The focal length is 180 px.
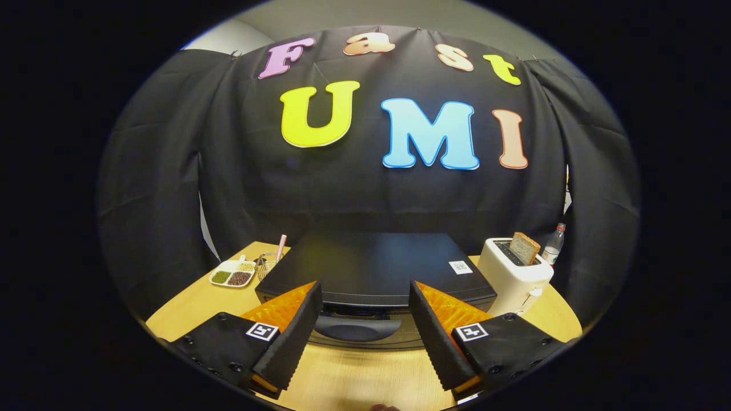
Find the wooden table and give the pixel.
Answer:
[365, 377]

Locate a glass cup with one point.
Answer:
[266, 266]

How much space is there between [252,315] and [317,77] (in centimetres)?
83.9

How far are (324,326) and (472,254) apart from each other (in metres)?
0.71

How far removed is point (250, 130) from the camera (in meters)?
0.57

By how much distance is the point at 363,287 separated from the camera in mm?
215

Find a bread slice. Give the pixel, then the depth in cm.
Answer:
(524, 248), 30.4 cm

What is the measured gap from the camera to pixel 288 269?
9.60 inches

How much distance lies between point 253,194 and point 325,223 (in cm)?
32.6

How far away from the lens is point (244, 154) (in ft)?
1.94

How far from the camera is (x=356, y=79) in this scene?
0.54m

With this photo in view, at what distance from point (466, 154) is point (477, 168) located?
0.241 feet

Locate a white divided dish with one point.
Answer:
[232,274]

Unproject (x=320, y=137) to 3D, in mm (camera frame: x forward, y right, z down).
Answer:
(588, -176, -284)

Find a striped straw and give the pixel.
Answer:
[281, 246]

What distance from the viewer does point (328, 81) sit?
542mm

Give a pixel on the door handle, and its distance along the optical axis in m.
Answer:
(357, 328), 0.139 m

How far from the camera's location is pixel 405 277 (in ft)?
0.77

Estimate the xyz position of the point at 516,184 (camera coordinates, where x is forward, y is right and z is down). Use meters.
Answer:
(0.593, 0.623, -0.118)

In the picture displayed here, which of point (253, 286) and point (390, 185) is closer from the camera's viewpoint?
point (253, 286)

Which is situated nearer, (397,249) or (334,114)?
(397,249)

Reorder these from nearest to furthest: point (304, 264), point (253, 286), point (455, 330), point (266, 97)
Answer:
point (455, 330) → point (304, 264) → point (253, 286) → point (266, 97)

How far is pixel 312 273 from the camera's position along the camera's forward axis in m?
0.24
